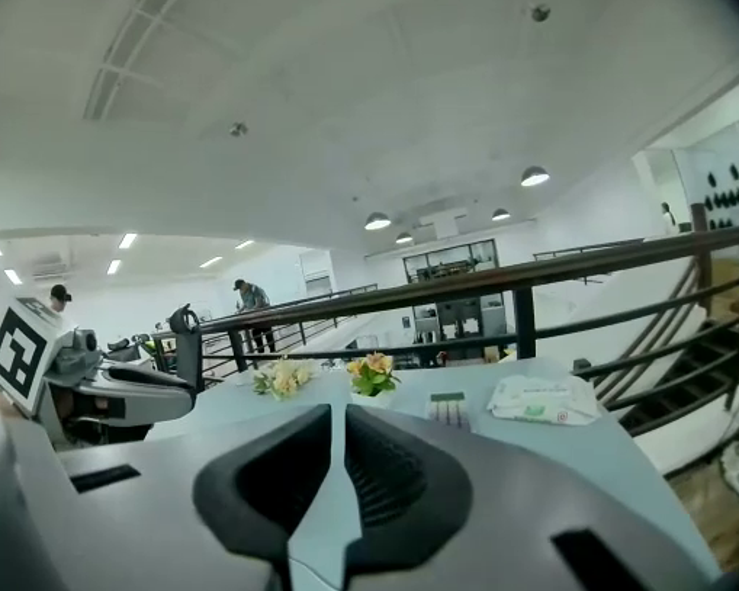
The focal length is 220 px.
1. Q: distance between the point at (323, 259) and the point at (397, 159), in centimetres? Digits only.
295.8
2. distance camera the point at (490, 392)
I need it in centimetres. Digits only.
46.0
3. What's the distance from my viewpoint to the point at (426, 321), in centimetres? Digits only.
723.3
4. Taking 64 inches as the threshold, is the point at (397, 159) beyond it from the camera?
yes
